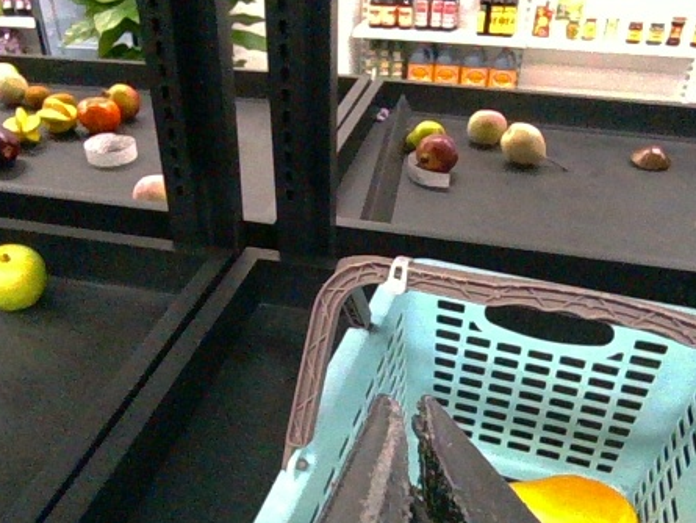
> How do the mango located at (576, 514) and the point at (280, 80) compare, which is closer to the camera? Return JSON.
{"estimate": "mango located at (576, 514)"}
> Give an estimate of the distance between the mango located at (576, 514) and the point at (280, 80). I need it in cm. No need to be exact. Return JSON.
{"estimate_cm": 53}
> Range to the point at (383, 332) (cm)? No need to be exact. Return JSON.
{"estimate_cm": 49}
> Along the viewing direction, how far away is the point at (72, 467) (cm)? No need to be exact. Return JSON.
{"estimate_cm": 52}
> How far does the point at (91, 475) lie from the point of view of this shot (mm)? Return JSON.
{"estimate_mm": 509}
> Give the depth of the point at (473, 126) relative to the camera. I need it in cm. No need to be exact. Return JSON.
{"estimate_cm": 134}
